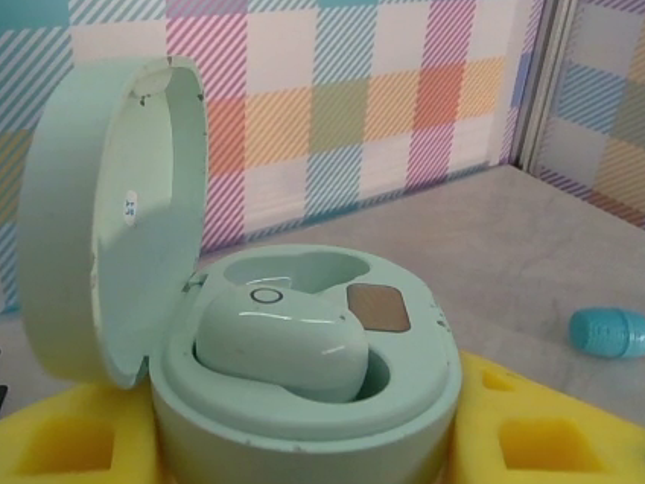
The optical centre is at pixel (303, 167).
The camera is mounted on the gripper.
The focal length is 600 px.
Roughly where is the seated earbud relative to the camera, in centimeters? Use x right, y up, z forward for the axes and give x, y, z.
-0.2, -2.0, 6.6
